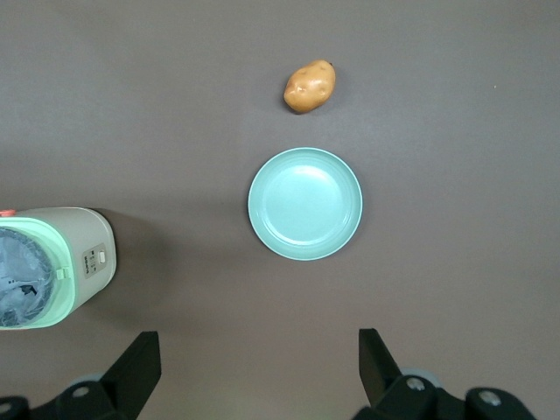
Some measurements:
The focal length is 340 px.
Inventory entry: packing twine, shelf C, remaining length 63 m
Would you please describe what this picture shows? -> A potato and a round turquoise plate lie on a plain grey-brown surface, with a white and mint-green container holding a bluish liner at the left and two black gripper fingers at the bottom.
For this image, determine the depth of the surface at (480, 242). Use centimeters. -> 61.5
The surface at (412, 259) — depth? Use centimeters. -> 62.0
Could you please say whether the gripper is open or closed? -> It is open.
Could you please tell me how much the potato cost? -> I can't tell what the potato cost from the photo.
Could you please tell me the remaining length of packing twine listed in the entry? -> 63 m
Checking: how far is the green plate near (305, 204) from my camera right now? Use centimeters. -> 59.8
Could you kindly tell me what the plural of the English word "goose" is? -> The plural of "goose" is "geese".
